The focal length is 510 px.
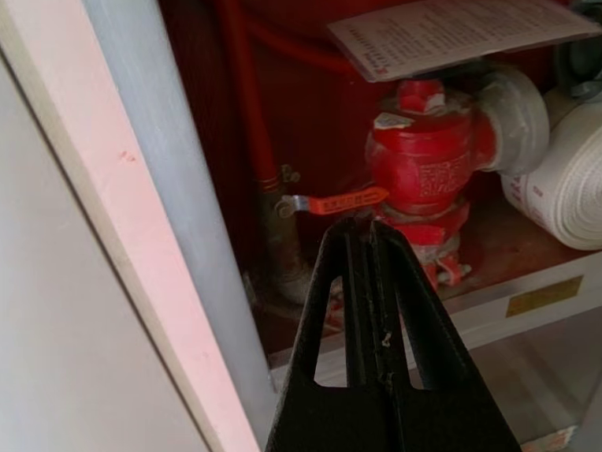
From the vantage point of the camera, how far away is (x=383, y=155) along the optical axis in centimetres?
48.1

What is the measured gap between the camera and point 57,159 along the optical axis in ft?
1.849

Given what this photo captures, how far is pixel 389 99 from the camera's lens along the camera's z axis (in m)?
0.491

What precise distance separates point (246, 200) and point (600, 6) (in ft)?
1.306

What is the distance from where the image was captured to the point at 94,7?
279 mm

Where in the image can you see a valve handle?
(342, 200)

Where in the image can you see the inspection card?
[460, 31]

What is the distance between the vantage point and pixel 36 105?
0.523 m

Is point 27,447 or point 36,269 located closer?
point 36,269

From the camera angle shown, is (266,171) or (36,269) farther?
(36,269)

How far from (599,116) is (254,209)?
0.363m

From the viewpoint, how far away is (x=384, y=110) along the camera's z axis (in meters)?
0.483

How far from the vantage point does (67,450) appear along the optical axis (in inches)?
33.73

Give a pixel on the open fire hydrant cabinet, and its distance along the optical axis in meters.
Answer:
(184, 170), 0.351 meters

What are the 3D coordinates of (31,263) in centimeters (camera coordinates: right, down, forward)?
(-32.7, 4.5, 63.0)

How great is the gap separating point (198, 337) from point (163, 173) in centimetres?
43.1

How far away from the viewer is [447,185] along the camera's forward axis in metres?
0.476

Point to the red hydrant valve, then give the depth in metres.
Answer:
(425, 158), 0.459 metres

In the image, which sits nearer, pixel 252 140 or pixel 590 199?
pixel 252 140

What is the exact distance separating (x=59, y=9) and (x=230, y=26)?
0.160 m

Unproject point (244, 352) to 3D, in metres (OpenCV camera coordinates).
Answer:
(-0.053, 0.119, 0.484)
